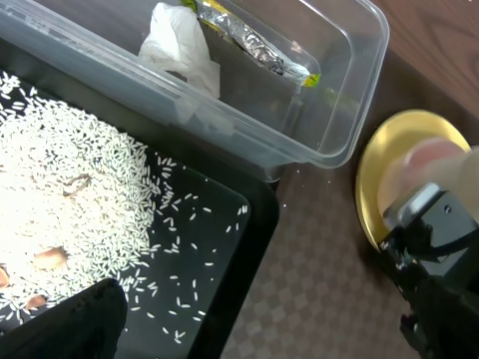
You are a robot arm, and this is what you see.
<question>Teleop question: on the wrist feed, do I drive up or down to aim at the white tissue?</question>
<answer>Up, in the camera frame.</answer>
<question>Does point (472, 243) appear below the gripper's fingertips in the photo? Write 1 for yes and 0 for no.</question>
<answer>0.</answer>
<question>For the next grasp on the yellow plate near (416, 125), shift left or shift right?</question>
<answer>Easy: right.</answer>
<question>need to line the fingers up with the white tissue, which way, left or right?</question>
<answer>Looks like left.</answer>
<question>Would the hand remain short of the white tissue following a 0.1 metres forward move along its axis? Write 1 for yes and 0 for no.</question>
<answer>1</answer>
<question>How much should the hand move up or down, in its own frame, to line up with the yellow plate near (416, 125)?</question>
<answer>The TCP, moving up or down in the gripper frame to center on the yellow plate near (416, 125), needs to go 0.031 metres down.</answer>
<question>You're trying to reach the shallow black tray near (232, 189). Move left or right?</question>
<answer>Left!</answer>
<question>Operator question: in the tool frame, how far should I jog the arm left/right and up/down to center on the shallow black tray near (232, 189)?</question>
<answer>Move the gripper 0.032 metres left and 0.061 metres down.</answer>
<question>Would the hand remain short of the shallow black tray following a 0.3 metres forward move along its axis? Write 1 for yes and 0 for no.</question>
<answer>0</answer>
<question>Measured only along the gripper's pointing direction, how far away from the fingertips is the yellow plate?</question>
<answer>Approx. 0.280 metres.</answer>
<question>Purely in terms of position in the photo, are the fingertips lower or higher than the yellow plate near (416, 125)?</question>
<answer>In the photo, the fingertips appear lower than the yellow plate near (416, 125).</answer>
